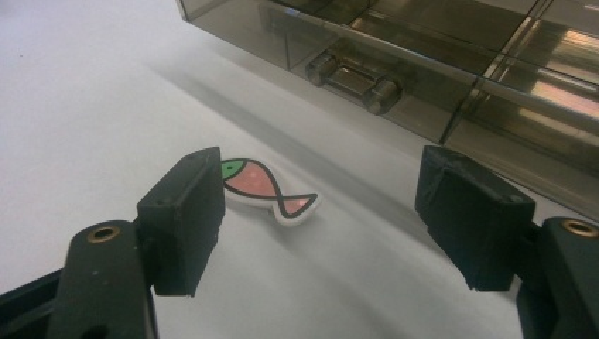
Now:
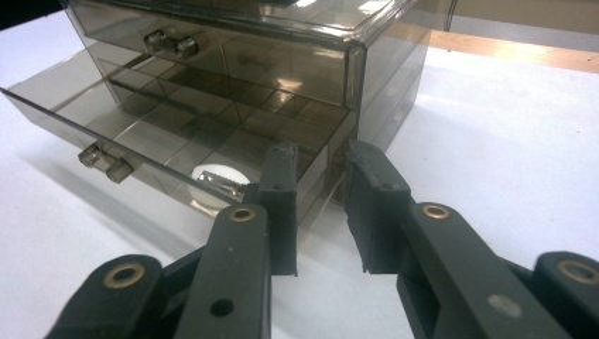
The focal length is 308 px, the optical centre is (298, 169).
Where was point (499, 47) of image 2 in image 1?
out of view
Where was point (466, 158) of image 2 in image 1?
out of view
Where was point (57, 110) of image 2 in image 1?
[212, 8]
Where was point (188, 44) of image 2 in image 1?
out of view
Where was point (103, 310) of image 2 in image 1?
on the gripper
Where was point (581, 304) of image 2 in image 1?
on the gripper
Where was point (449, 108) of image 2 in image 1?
out of view
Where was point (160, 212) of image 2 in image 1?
[362, 165]
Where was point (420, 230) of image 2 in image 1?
on the gripper
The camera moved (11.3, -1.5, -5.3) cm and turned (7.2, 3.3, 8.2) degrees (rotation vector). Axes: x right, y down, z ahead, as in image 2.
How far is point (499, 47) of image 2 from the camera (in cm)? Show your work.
Same point in image 1: out of view, so can't triangulate
Depth ≈ 36.1 cm
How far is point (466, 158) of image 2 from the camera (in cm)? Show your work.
Same point in image 1: out of view, so can't triangulate
Depth ≈ 21.7 cm
